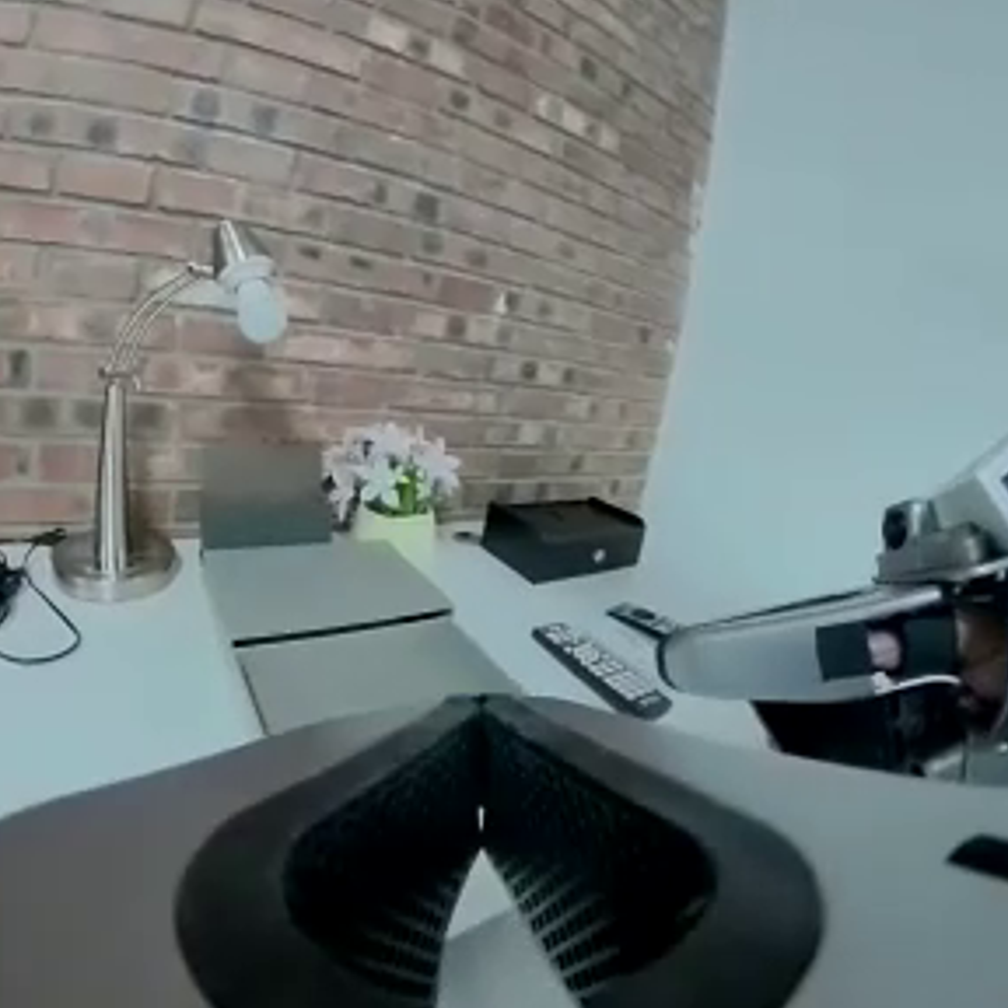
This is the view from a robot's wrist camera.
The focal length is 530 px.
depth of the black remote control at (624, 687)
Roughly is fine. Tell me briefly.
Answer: Its depth is about 512 mm.
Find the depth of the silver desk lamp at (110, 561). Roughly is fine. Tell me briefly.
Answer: The camera is 541 mm from the silver desk lamp at (110, 561).
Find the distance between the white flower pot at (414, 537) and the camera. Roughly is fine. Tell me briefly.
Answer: 742 mm from the camera.
